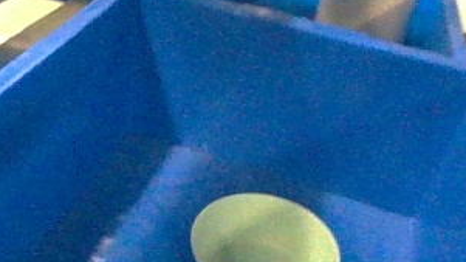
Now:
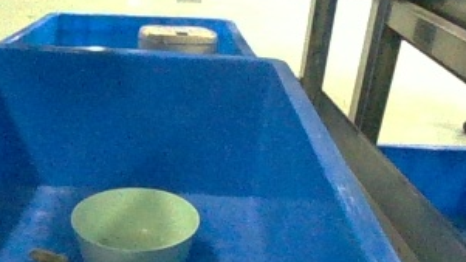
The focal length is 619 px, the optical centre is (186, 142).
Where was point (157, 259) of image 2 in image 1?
out of view
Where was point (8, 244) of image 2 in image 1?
[125, 222]
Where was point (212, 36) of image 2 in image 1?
out of view
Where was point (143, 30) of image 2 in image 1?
out of view
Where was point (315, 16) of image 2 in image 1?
out of view
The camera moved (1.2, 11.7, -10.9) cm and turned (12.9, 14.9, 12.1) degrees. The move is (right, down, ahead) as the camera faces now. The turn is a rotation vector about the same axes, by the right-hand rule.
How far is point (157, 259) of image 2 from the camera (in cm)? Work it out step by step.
Same point in image 1: out of view, so can't triangulate
Estimated depth ≈ 53.0 cm
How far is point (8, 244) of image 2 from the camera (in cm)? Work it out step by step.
Same point in image 1: (125, 222)
Lens distortion: small
With the camera's turn undone = (125, 222) rotated by (-12.9, -14.9, -12.1) degrees = (-17, 411)
Parallax in y = 411 − 244 = 167 px
Pixels from centre = 411 − 142 = 269 px
Depth = (focal length × move down − pixels from centre × move ahead) / parallax = (619 × 11.7 − 269 × (-10.9)) / 167 = (7242.3 − (-2932.1)) / 167 = 10174.4 / 167 = 60.9 cm
